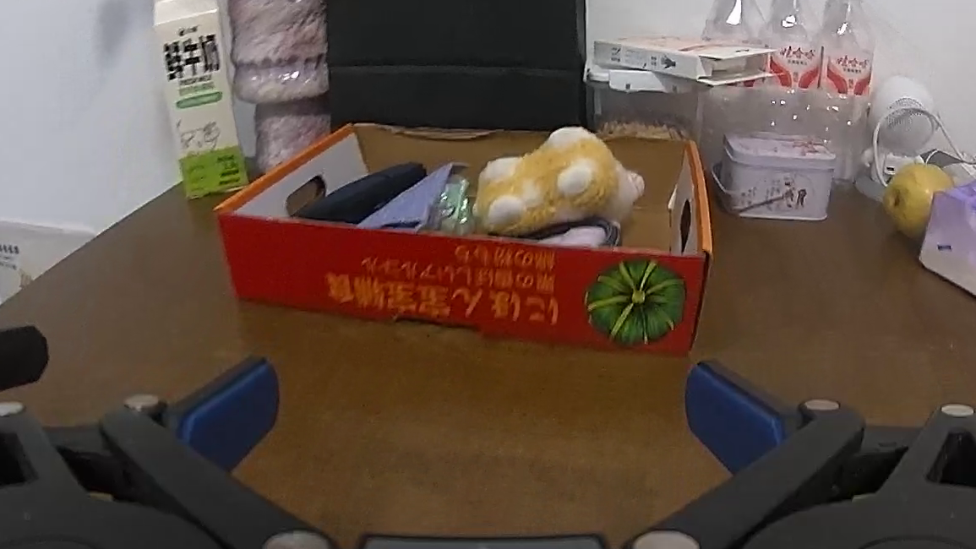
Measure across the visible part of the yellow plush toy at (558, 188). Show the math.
Actual size ≈ 6.1 cm
Edge pixels: (551, 133), (563, 221)
Size in the image = √((563 - 551)² + (221 - 133)²) = 89 px
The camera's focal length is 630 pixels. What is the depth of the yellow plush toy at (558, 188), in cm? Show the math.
Distance from the camera = focal length · actual size / size in the image = 630 · 6.1 / 89 = 43.2 cm
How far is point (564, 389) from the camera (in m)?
0.343
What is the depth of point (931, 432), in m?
0.070
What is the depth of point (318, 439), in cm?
30.8
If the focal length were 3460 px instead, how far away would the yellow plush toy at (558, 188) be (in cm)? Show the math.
Distance from the camera = focal length · actual size / size in the image = 3460 · 6.1 / 89 = 237.1 cm
